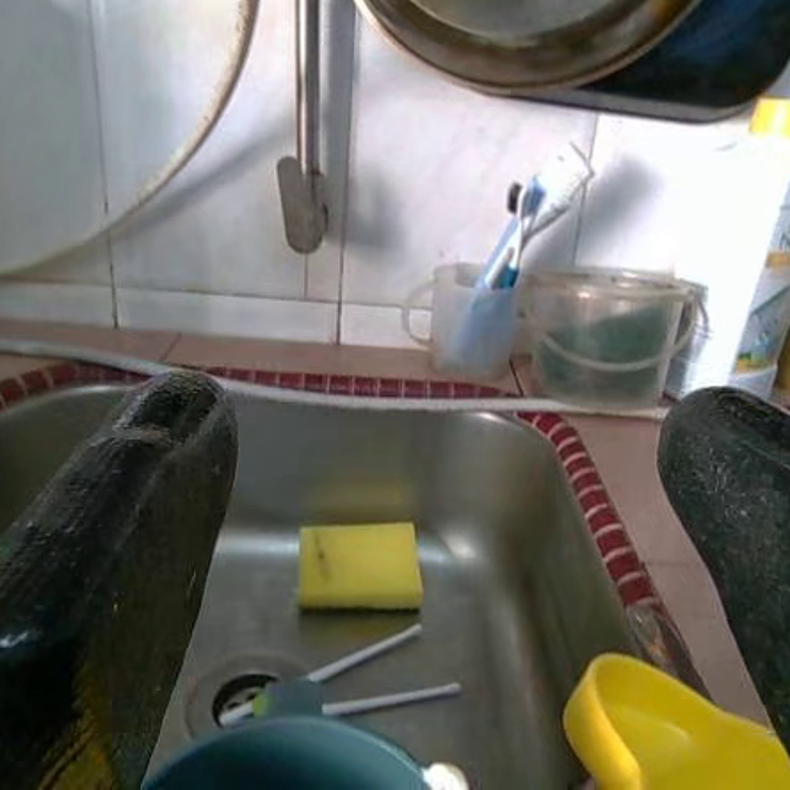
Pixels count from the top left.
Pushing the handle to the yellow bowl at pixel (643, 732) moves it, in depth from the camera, closer
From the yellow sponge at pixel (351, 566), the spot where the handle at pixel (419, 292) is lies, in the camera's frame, 0.054 metres right, 0.218 metres up and 0.048 metres forward.
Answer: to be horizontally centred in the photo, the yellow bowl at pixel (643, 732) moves left.
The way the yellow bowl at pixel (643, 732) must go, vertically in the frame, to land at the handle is up.
